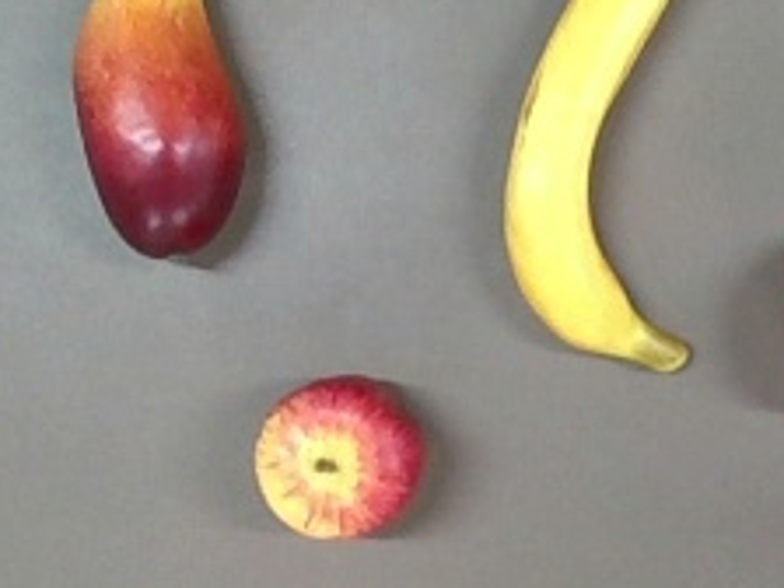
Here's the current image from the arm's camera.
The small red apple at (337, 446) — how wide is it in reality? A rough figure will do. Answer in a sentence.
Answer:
I'd put it at 7 cm.
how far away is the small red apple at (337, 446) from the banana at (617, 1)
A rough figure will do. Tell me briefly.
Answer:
Estimated: 22 cm.
